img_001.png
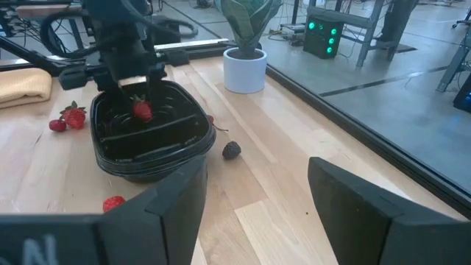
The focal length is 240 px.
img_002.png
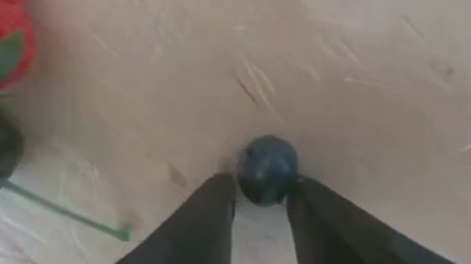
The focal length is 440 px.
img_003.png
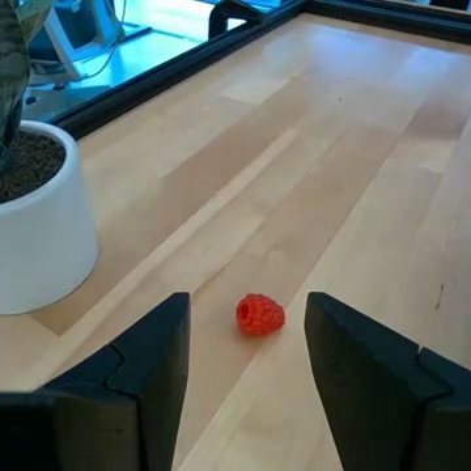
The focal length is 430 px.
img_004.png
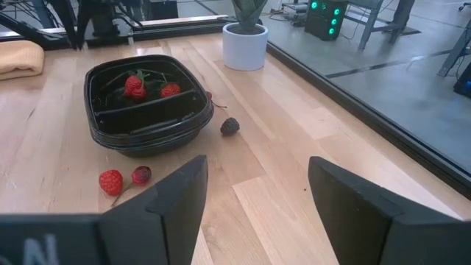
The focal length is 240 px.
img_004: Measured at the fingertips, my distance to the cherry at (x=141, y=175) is 19.7 cm.
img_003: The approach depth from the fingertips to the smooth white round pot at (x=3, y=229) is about 9.3 cm.
